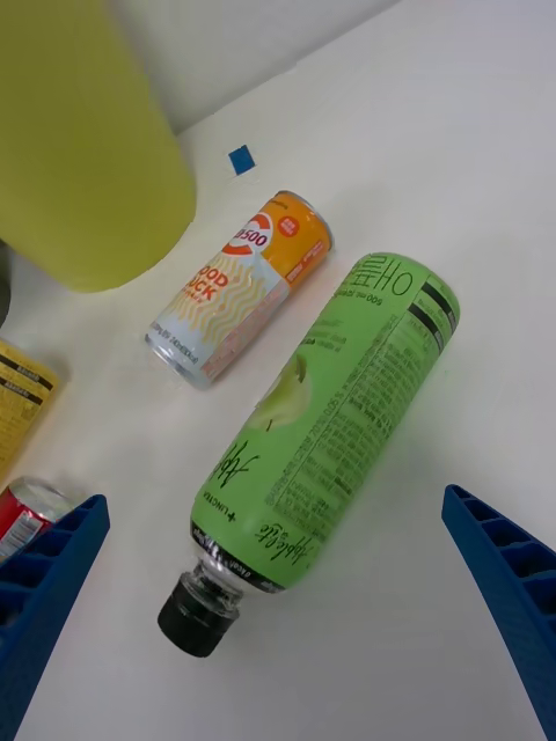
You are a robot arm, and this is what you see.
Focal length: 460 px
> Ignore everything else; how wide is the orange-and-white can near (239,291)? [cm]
About 5 centimetres.
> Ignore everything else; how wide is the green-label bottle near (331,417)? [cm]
About 6 centimetres.
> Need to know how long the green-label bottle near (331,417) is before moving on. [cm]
About 20 centimetres.
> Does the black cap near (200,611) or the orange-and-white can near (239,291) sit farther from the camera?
The orange-and-white can.
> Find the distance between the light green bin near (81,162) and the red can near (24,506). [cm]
About 22 centimetres.
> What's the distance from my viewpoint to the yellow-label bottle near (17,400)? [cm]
About 32 centimetres.
